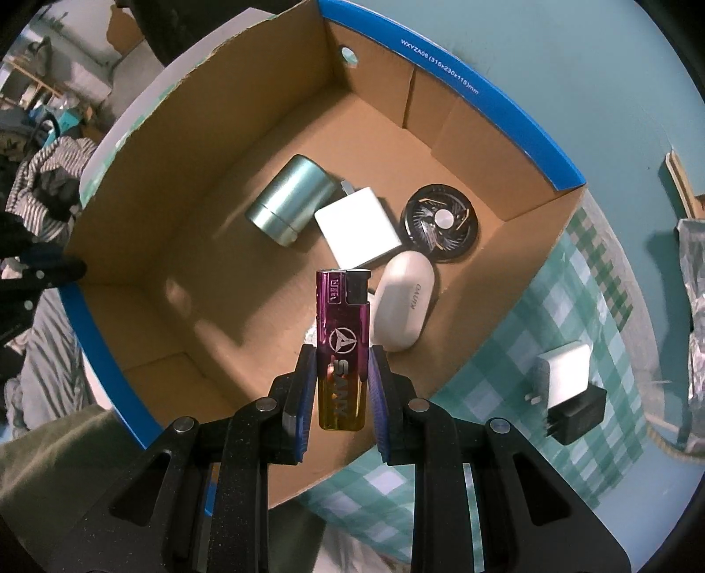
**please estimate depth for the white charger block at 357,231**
~19 centimetres

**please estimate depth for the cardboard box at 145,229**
~19 centimetres

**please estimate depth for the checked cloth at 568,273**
~20 centimetres

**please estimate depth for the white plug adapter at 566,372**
~17 centimetres

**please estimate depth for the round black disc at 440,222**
~18 centimetres

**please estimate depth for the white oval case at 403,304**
~17 centimetres

